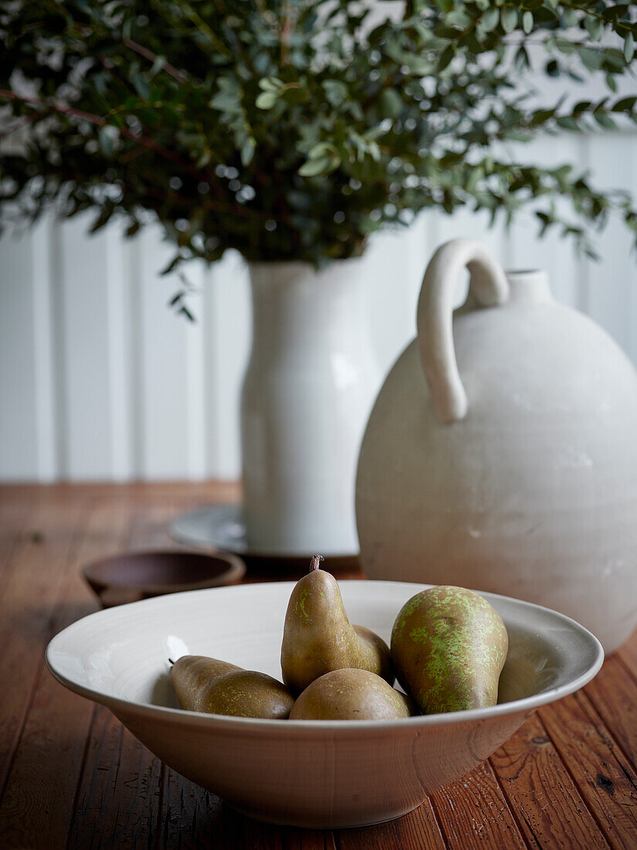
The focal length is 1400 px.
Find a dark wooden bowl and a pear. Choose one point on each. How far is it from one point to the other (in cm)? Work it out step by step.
Dark wooden bowl: at (159, 574), depth: about 124.4 cm
Pear: at (325, 635), depth: about 80.4 cm
Offset across the image: about 14.6 cm
Depth offset = 124.4 - 80.4 = 44.0 cm
Total distance = sqrt(offset across the image^2 + depth offset^2) = sqrt(14.6^2 + 44.0^2) = 46.4 cm
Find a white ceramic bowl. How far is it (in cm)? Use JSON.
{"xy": [306, 747], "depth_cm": 73.1}
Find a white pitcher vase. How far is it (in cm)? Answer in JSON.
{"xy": [305, 407], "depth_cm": 133.8}
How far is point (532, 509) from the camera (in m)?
1.01
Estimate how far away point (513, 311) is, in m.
1.06
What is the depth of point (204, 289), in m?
1.87
